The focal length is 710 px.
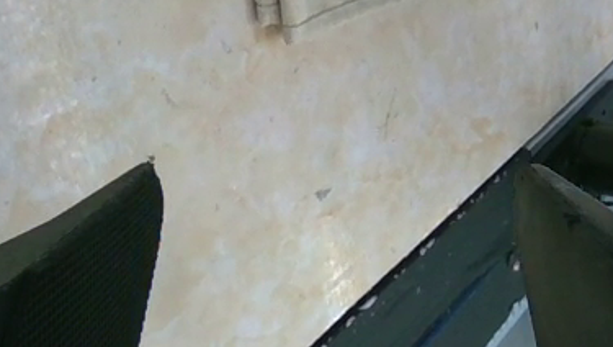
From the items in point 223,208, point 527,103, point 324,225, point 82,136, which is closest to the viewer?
point 82,136

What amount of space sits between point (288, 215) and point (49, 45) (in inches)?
6.21

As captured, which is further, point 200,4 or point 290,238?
point 290,238

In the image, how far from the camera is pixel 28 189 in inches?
10.78

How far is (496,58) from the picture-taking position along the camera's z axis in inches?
19.93

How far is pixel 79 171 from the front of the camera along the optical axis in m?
0.287

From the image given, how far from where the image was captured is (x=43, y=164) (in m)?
0.276

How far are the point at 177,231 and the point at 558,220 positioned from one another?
233 millimetres

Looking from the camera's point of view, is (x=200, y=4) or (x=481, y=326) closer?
(x=200, y=4)

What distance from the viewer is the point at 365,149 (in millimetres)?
416

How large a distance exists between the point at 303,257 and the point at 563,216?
0.927 ft

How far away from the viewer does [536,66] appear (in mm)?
554

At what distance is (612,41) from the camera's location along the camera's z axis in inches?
25.96

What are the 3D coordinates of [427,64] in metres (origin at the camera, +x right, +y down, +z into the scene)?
(0.078, -0.070, 0.446)

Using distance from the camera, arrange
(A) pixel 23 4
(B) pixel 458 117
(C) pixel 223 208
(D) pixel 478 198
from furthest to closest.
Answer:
(D) pixel 478 198, (B) pixel 458 117, (C) pixel 223 208, (A) pixel 23 4

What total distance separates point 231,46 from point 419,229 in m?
0.202

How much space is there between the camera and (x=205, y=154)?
0.331 m

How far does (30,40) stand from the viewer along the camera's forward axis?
0.263m

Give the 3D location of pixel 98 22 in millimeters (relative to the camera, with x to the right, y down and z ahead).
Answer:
(-83, -61, 281)

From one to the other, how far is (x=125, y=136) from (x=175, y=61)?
0.130ft

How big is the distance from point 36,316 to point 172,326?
0.252 metres

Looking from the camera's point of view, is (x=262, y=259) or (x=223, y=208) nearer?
(x=223, y=208)

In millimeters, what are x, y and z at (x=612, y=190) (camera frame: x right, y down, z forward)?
(255, 14, 583)
